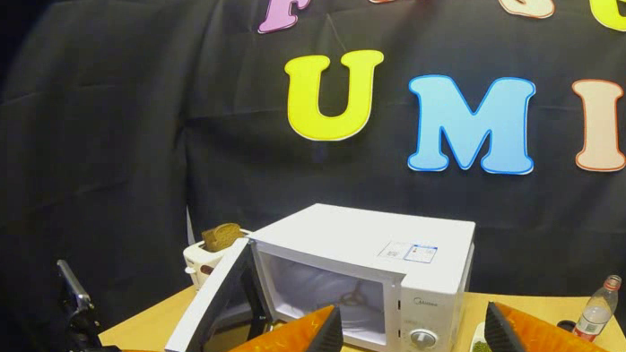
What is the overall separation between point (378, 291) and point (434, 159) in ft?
1.332

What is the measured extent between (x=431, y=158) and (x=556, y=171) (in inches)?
13.31

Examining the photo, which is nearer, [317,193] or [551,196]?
[551,196]

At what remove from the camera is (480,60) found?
1.966 feet

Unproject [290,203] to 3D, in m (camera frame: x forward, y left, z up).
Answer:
(0.943, 0.078, -0.101)

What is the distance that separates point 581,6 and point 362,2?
0.678m

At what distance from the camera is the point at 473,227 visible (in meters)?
0.527

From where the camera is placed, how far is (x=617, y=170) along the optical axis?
41.1cm

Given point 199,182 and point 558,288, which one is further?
point 199,182

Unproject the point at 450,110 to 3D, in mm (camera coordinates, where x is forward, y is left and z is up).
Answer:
(656, -342, 198)

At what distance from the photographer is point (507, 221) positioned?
1.976 feet

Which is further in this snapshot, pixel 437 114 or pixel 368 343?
pixel 437 114

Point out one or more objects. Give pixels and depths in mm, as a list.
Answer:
- knob [422,338]: 333 mm

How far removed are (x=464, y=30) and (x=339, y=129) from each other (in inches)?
18.79

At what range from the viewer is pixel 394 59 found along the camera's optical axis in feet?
2.364

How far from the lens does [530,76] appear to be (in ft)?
1.747

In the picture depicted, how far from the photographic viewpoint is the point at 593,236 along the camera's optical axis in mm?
458

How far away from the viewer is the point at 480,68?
60.2cm
